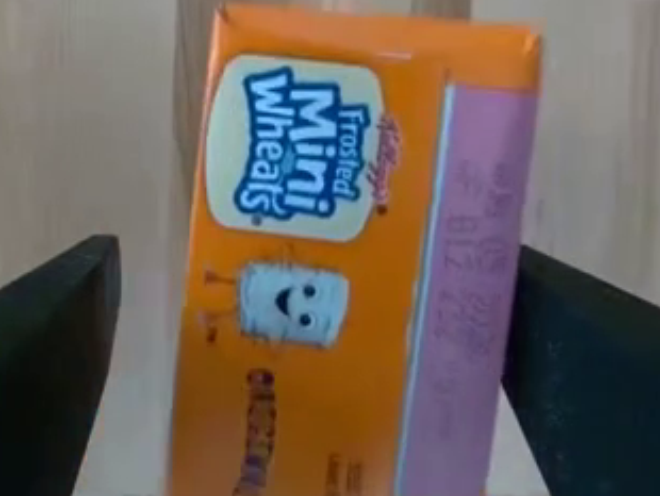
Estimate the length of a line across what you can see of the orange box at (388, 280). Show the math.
Physical size ≈ 4.1 cm
Edge pixels: (189, 260), (511, 293)
Apparent size = √((511 − 189)² + (293 − 260)²) = 324 px
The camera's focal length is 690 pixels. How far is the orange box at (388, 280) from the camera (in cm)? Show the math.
Distance from the camera = focal length × physical size ÷ apparent size = 690 × 4.1 ÷ 324 = 8.7 cm
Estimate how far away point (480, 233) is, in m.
0.087
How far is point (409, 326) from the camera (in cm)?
8.7
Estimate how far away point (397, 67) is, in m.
0.086
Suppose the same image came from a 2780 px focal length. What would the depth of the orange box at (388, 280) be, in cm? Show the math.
Distance from the camera = focal length × physical size ÷ apparent size = 2780 × 4.1 ÷ 324 = 35.2 cm
